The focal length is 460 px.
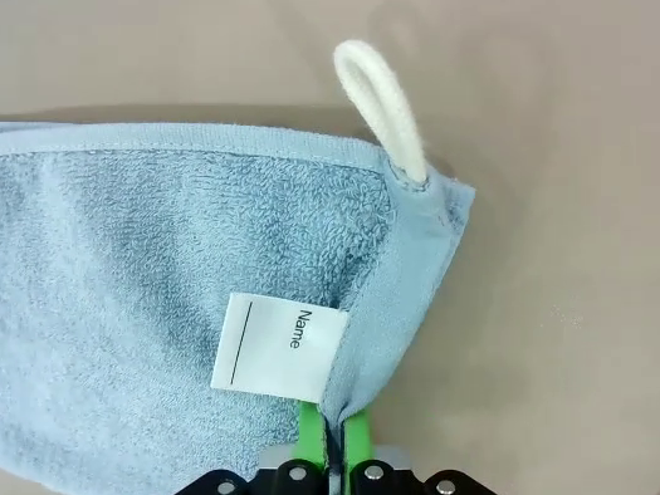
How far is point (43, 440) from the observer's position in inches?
6.92

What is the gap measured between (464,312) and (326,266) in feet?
0.149

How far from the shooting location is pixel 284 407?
0.155 meters

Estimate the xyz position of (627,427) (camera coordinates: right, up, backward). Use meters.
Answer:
(0.124, -0.073, -0.150)

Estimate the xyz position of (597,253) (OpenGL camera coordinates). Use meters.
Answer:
(0.084, -0.001, -0.126)

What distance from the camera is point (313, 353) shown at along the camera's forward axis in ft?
0.454

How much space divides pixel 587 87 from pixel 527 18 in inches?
1.02

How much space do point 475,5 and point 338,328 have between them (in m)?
0.101

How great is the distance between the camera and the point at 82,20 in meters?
0.114

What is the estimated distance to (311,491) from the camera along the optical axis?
9.4cm

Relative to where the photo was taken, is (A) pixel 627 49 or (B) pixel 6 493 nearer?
(A) pixel 627 49

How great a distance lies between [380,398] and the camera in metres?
0.151

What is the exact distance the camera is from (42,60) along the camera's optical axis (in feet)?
0.388

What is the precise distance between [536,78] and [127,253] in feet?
0.441

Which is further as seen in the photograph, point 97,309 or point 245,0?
point 97,309

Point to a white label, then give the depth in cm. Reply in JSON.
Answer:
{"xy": [279, 341], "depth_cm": 14.0}

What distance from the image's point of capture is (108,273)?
14.2 centimetres

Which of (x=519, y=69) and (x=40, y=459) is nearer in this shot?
(x=519, y=69)
